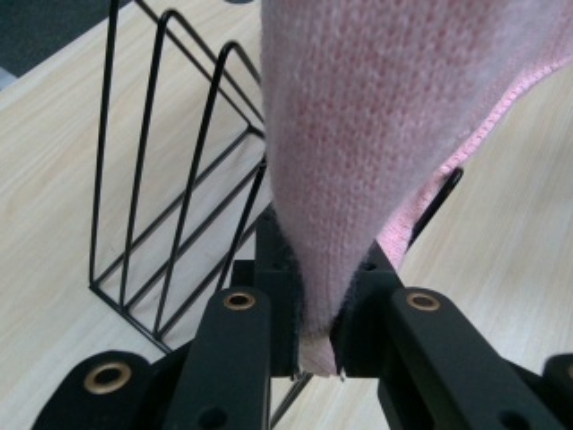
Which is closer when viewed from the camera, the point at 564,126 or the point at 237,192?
the point at 237,192

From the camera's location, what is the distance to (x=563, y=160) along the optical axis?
37.4 cm

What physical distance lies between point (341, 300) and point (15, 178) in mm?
335

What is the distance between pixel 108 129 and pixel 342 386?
290 millimetres

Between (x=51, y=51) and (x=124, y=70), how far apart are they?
1258 mm

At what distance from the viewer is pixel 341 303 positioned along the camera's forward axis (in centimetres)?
8.6

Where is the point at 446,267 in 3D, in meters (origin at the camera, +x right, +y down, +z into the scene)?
(0.126, 0.042, 0.310)

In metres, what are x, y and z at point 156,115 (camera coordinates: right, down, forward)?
(-0.122, -0.093, 0.359)

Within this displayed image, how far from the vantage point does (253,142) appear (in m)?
0.351

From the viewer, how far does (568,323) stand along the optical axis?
296 mm

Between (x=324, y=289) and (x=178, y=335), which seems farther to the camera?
(x=178, y=335)

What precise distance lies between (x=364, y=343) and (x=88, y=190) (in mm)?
297

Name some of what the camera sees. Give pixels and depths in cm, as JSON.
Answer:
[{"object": "rack", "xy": [163, 189], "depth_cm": 32.1}, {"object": "knit", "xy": [376, 135], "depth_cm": 6.0}]

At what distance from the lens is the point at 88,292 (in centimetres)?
27.4

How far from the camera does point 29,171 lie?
1.043ft

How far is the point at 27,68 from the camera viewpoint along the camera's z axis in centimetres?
129.6

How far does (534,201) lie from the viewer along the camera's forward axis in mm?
348

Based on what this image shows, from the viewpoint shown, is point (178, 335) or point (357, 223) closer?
point (357, 223)
